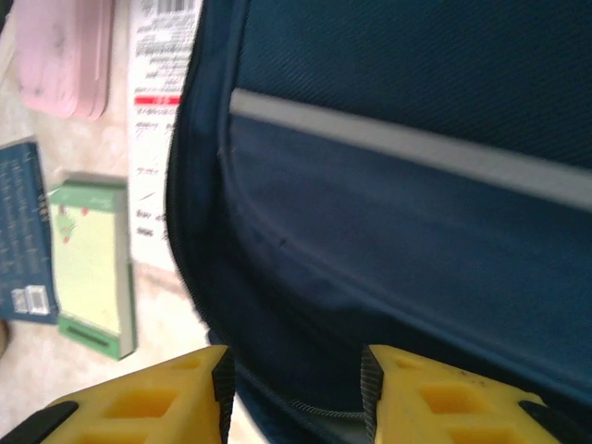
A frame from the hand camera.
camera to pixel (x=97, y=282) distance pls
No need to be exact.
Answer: 32cm.
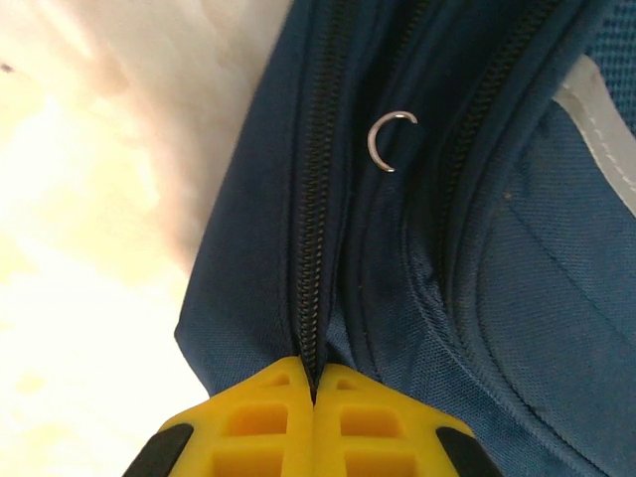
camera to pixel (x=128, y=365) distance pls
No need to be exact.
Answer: 16cm.
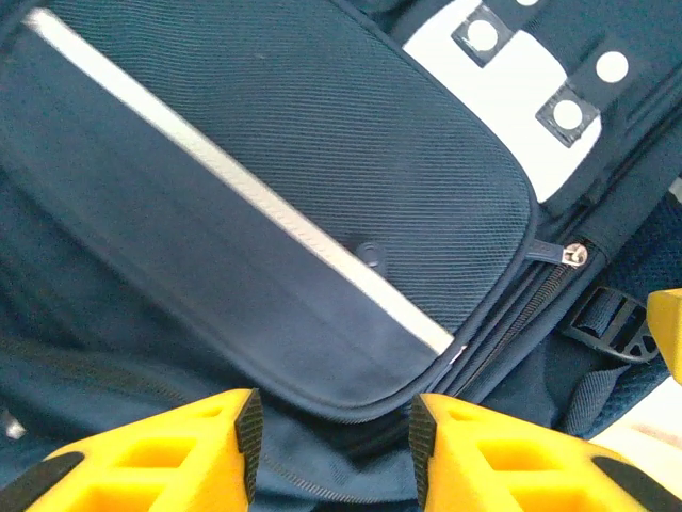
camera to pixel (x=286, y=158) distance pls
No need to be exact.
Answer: 18cm.
